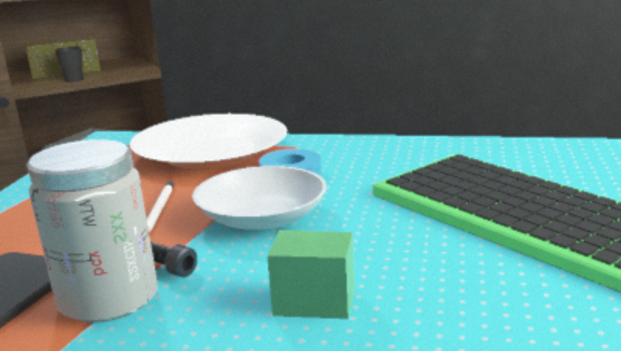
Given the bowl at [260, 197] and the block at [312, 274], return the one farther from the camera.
The bowl
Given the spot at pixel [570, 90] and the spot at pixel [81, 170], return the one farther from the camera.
The spot at pixel [570, 90]
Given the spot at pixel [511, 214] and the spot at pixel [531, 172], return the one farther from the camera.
The spot at pixel [531, 172]
